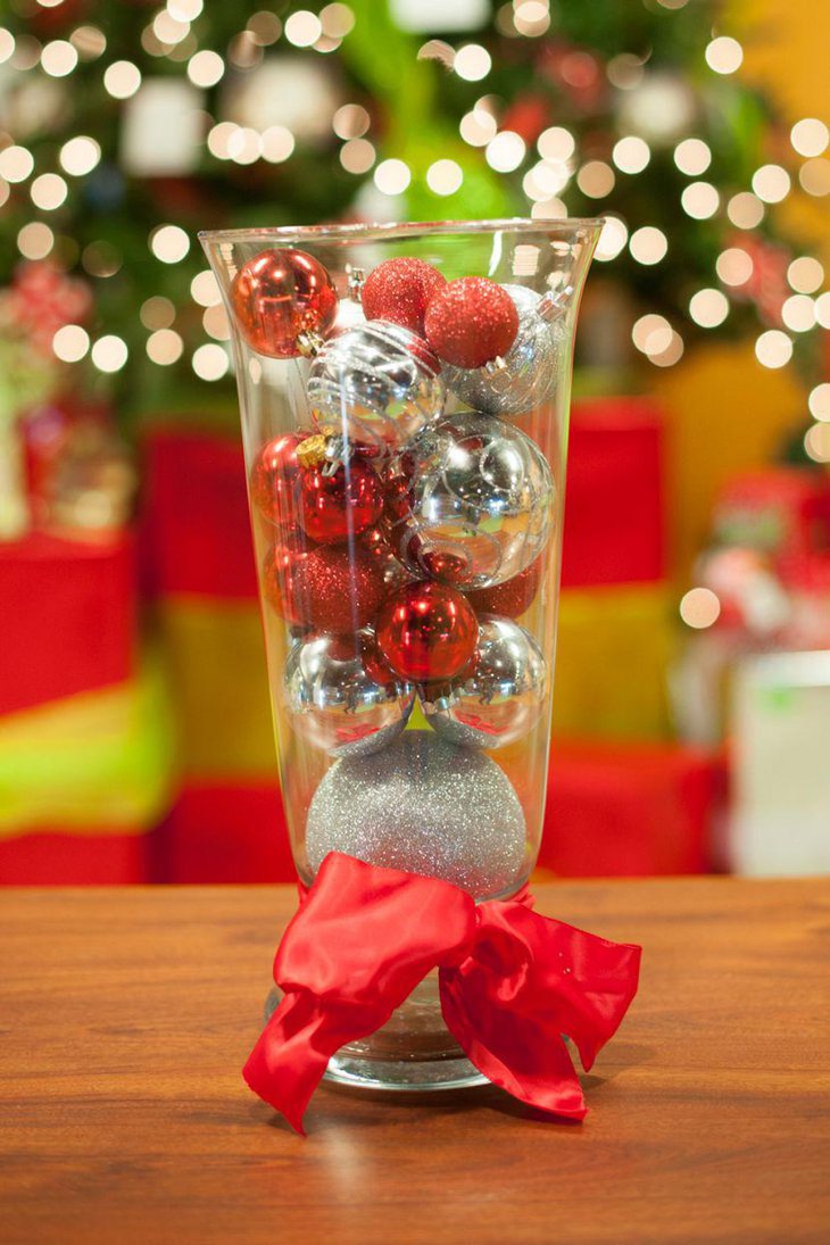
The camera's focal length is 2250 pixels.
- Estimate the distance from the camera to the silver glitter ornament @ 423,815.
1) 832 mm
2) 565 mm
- 1)
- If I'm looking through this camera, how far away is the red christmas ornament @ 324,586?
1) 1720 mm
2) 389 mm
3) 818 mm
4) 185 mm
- 3)
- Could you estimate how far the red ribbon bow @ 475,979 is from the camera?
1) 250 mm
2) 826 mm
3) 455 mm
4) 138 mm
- 2)
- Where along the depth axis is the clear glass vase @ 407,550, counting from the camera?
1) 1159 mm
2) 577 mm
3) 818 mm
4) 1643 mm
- 3)
